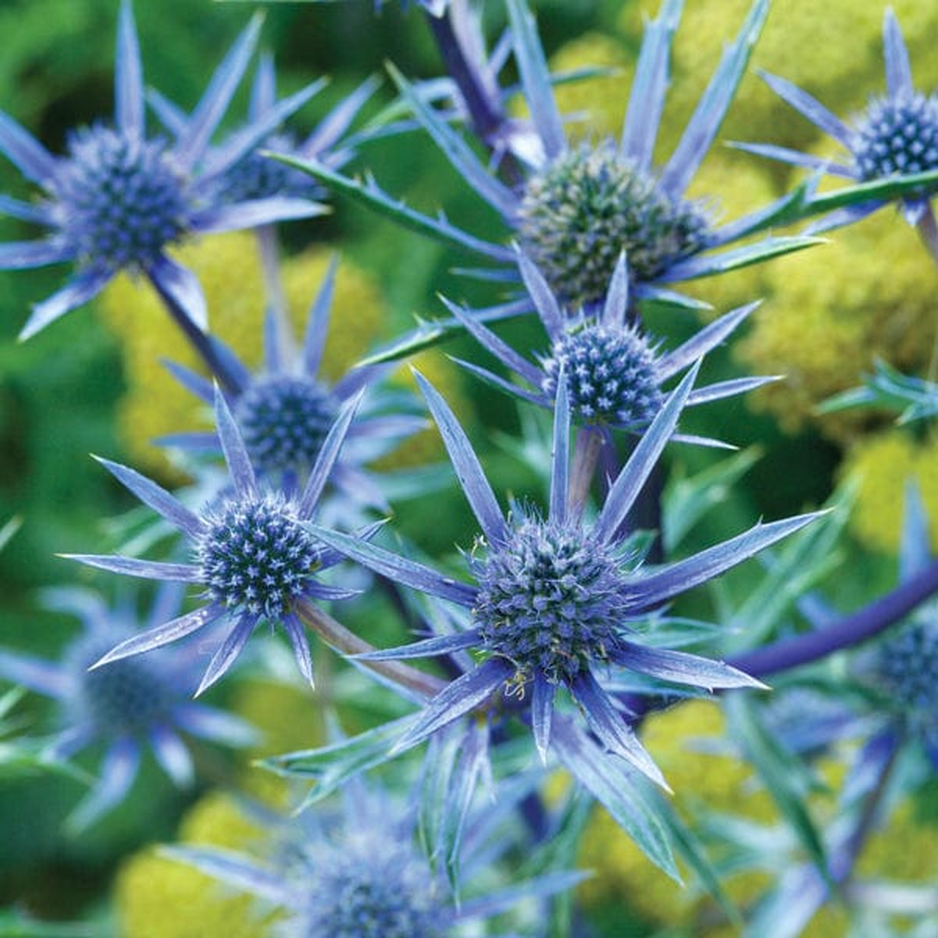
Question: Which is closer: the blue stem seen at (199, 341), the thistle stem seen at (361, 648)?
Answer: The thistle stem.

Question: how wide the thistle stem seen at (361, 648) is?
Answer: Approx. 0.1 inches.

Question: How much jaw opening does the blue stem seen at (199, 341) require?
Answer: Approx. 0.1 inches.

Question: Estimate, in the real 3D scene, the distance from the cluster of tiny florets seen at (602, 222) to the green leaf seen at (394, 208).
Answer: Approx. 1.1 inches.

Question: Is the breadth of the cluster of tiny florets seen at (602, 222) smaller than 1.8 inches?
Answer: Yes.

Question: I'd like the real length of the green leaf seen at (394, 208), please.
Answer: Approx. 1.3 inches.

